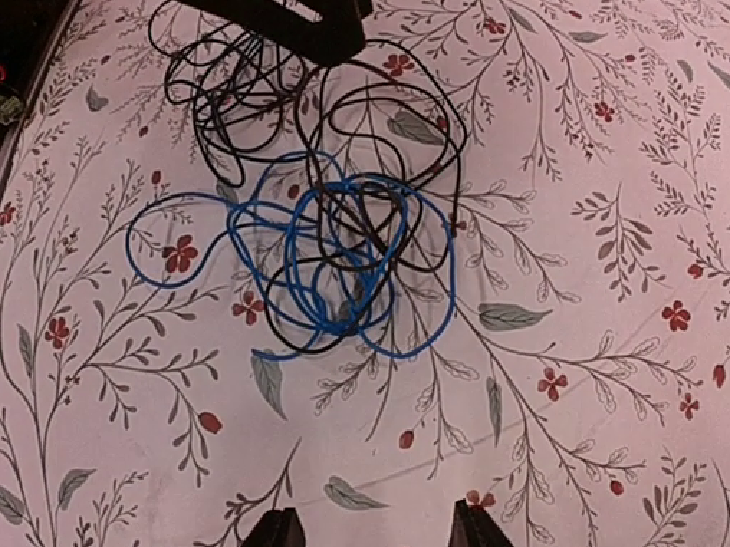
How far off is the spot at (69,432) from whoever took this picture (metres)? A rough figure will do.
Around 0.20 m.

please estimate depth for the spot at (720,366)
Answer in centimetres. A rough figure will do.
Depth: 20 cm.

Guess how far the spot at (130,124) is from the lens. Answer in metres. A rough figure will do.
Roughly 0.26 m from the viewpoint.

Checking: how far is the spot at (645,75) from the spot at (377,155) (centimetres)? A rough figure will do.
Estimated: 20 cm.

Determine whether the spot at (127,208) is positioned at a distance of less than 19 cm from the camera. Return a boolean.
False

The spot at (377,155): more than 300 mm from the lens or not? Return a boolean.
False

